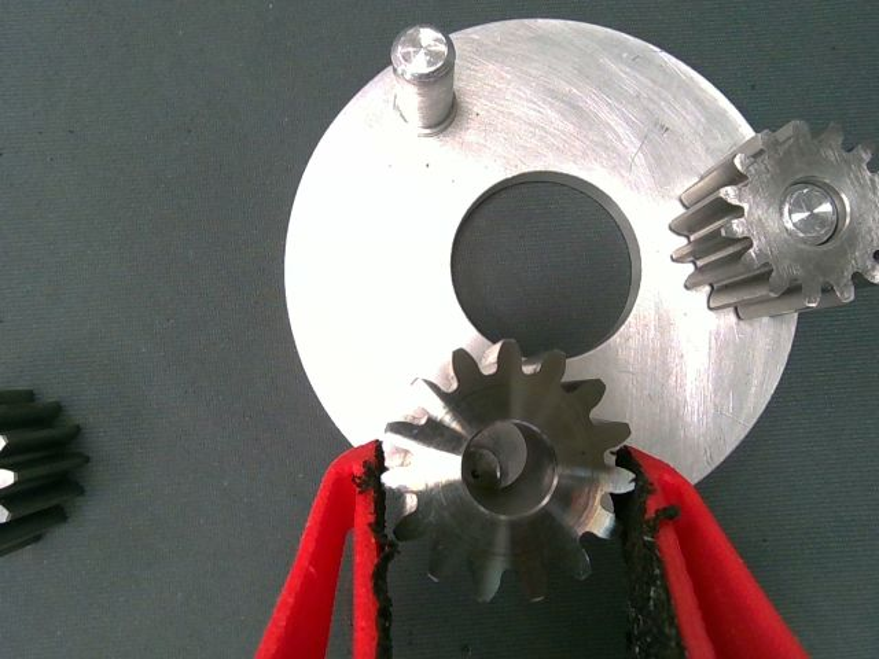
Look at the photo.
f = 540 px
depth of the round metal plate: 13.7 cm.
